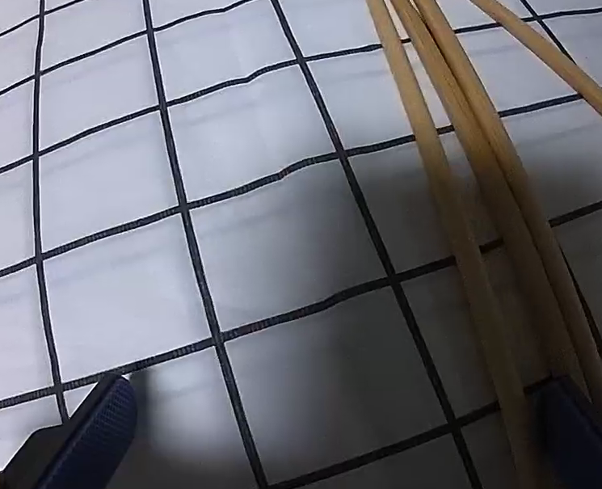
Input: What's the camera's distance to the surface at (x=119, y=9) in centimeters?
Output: approx. 17 cm
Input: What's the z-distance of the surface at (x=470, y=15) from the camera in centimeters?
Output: approx. 16 cm
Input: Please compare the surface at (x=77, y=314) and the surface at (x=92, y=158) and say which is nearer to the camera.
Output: the surface at (x=77, y=314)
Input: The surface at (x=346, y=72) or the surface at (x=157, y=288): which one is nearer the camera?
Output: the surface at (x=157, y=288)
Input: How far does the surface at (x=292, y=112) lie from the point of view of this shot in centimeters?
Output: approx. 15 cm
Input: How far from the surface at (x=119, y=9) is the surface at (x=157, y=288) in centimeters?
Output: approx. 12 cm
